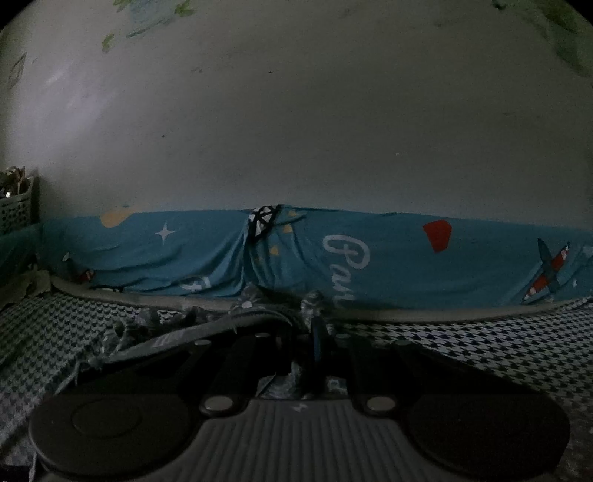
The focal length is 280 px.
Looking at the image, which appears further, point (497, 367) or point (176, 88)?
point (176, 88)

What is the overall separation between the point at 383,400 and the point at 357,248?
429 millimetres

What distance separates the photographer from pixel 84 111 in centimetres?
53.2

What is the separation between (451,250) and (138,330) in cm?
52.0

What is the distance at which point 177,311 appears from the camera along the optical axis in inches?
19.30

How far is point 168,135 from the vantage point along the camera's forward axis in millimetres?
546

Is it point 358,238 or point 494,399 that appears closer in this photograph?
point 494,399

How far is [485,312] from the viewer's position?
1.405 ft

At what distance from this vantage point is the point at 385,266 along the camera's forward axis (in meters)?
0.469

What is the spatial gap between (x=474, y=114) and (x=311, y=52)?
1.238 ft

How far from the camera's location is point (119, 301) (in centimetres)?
49.9

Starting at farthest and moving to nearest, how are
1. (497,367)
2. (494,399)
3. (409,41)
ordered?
(409,41) > (497,367) > (494,399)

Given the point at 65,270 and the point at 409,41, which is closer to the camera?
the point at 409,41

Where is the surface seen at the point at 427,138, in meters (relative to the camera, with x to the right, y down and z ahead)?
(0.262, -0.240, 0.488)

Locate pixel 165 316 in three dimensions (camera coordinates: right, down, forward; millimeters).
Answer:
(-251, 114, 466)

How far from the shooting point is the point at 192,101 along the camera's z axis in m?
0.520

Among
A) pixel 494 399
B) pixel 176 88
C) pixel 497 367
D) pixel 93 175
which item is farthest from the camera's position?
pixel 93 175

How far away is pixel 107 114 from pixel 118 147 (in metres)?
0.113

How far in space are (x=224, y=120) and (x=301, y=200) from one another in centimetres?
24.6

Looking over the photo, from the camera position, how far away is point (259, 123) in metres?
0.523

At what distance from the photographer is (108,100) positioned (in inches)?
20.52

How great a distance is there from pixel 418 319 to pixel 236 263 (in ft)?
1.118

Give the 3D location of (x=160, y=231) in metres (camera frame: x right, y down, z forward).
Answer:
(-0.295, -0.050, 0.531)
